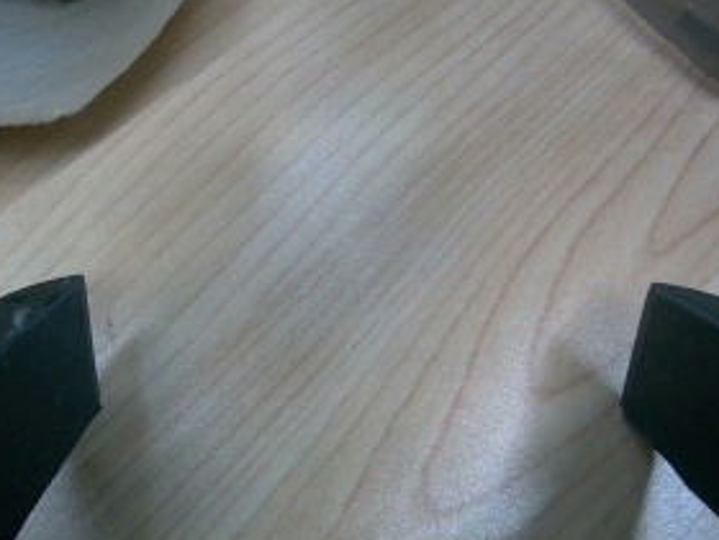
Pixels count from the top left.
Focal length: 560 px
Looking at the surface at (265, 379) and the surface at (255, 119), the one further back is the surface at (255, 119).
In camera coordinates, the surface at (86, 189) has a depth of 111 millimetres.
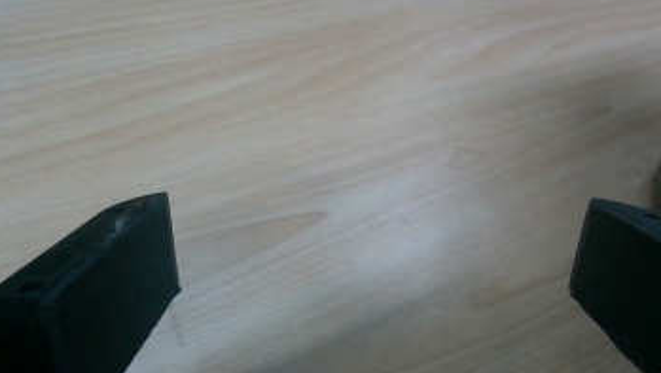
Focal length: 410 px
Looking at the surface at (209, 146) and the surface at (565, 133), the one further back is the surface at (565, 133).
In camera coordinates, the surface at (563, 368) has a depth of 140 millimetres.
